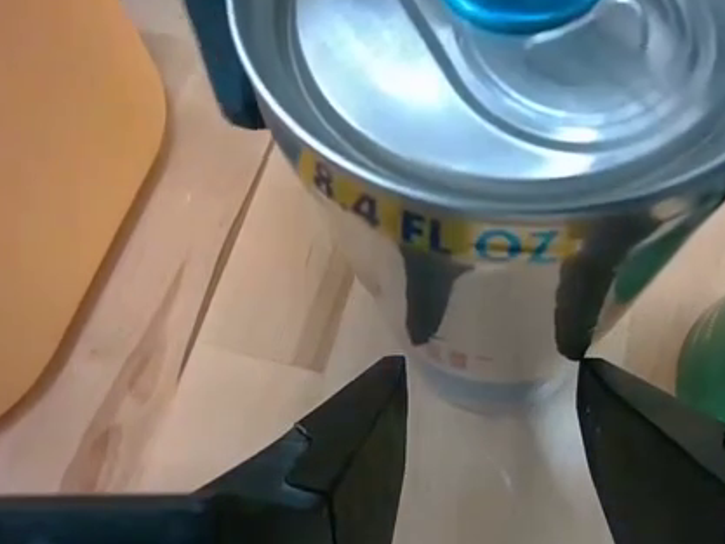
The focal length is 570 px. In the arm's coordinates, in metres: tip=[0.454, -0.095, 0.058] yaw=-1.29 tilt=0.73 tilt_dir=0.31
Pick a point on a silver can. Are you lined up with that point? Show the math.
Silver can: at (534, 120)
Where the gripper would land if lowered vertically: (495, 379)
Offset right in the picture: about 0.001 m
Offset up in the picture: about 0.014 m
Picture right, in the arm's axes = (cos(yaw), sin(yaw)) = (cos(-1.29), sin(-1.29)) = (0.277, -0.961)
Picture up, in the arm's axes = (-sin(yaw), cos(yaw)) = (0.961, 0.277)
Move = offset right * picture right + offset up * picture up = 0.001 * (0.277, -0.961) + 0.014 * (0.961, 0.277) = (0.014, 0.003) m
Target = tip + move = (0.454, -0.095) + (0.014, 0.003) = (0.468, -0.092) m
Length of the move = sqrt(0.014^2 + 0.003^2) = 0.014 m
Lined up (within 0.02 m)? 0.014 < 0.02, so yes
